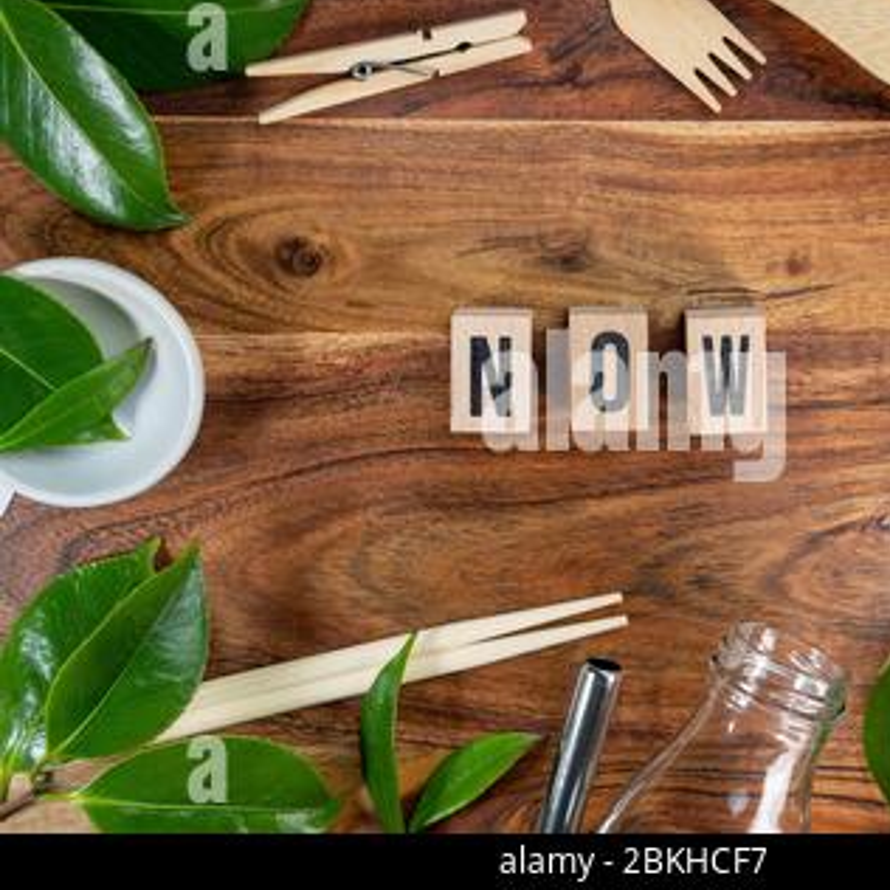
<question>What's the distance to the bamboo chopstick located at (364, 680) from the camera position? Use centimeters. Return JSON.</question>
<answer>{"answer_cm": 68.9}</answer>
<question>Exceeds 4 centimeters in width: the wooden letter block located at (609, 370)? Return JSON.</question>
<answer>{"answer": false}</answer>
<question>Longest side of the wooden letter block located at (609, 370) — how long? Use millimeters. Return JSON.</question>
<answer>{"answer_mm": 37}</answer>
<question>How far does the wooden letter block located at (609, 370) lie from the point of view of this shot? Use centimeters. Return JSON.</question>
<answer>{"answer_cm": 68.5}</answer>
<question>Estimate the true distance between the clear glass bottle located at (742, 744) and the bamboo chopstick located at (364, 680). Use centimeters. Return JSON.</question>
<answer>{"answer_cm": 11.6}</answer>
